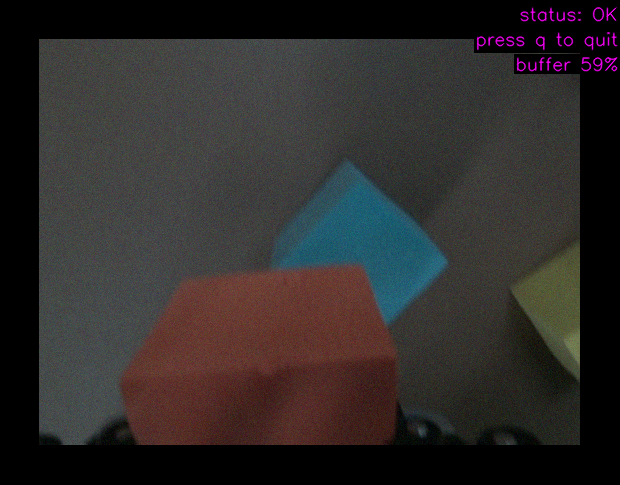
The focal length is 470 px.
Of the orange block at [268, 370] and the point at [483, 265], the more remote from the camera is the point at [483, 265].
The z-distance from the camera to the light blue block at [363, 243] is 209 mm.
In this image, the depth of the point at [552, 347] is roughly 278 mm.
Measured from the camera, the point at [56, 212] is 263 mm away.
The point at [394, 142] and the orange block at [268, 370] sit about 177 mm from each other.
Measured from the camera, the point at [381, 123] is 250 mm away.
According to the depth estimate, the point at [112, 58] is 237 mm from the camera.
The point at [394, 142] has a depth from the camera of 254 mm.
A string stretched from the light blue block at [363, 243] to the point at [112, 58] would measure 161 mm.
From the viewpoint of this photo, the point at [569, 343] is 224 mm away.
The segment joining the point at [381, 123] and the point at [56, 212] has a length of 187 mm.
